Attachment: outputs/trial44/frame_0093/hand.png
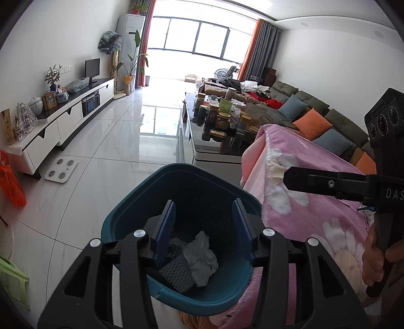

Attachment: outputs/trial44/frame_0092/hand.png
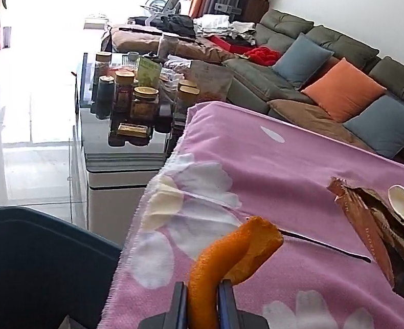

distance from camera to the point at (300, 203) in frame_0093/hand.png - 0.180 meters
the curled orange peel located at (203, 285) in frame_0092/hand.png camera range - 0.109 meters
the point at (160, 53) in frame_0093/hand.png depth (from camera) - 3.695 meters
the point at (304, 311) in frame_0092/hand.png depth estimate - 0.185 meters
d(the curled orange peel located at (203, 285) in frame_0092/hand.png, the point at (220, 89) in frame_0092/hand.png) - 1.112 meters
